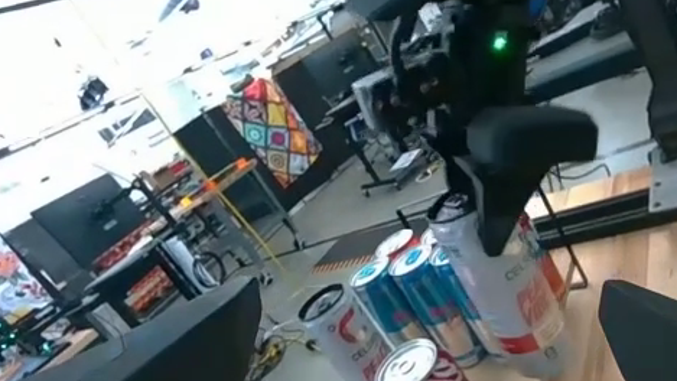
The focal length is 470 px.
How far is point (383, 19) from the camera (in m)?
0.246
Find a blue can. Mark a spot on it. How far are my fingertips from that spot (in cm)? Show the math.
Where the fingertips would meet: pixel (432, 298), depth ≈ 11.0 cm
Blue can: pixel (432, 303), depth ≈ 47.6 cm
Forward = object depth − fingertip depth = 47.6 − 11.0 = 36.6 cm
Right of the fingertips ≈ 3.3 cm
Down from the fingertips ≈ 7.0 cm
Total distance = √(forward² + right² + down²) = √(36.6² + 3.3² + 7.0²) = 37.4 cm
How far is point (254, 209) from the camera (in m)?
4.781
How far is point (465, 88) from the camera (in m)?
0.289
